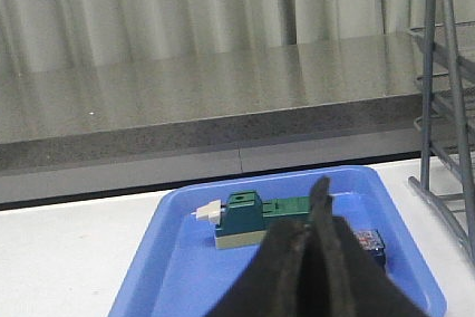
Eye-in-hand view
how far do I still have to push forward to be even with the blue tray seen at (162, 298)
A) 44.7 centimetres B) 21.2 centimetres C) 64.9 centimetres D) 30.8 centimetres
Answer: D
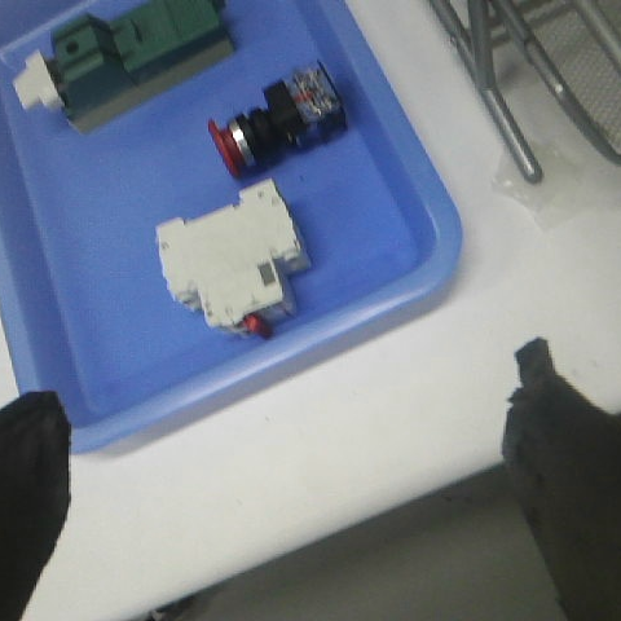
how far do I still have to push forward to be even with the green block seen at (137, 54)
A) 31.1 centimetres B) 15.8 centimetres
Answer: A
